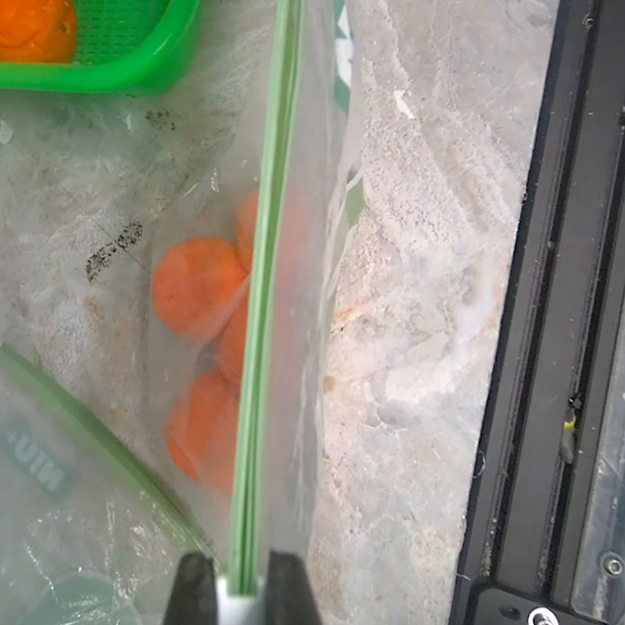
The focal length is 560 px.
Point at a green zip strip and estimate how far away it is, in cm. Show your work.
Location: (36, 381)
Opposite edges: (3, 345), (211, 556)
Size in pixels = √((211 − 3)² + (556 − 345)²) = 296 px
Real size ≈ 21.7 cm
Distance from the camera = focal length × real size ÷ size in pixels = 560 × 21.7 ÷ 296 = 41.1 cm
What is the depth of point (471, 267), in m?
0.358
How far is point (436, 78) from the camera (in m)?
0.379
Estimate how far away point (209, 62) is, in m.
0.425
